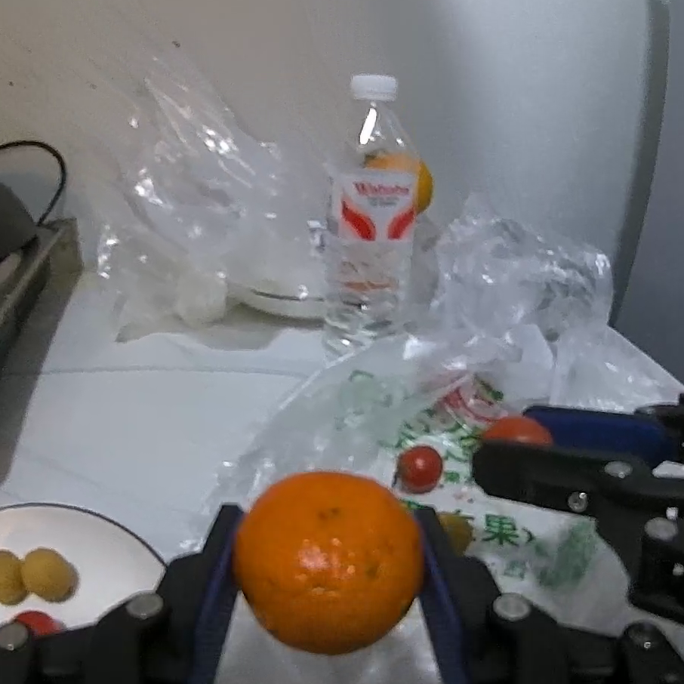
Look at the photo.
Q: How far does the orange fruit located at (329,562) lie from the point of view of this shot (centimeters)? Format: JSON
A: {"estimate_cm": 8.7}
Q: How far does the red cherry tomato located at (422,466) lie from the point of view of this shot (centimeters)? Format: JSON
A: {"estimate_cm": 25.7}
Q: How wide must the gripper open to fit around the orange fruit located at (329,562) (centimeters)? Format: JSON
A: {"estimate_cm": 4.1}
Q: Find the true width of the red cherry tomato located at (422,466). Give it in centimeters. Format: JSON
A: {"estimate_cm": 2.7}
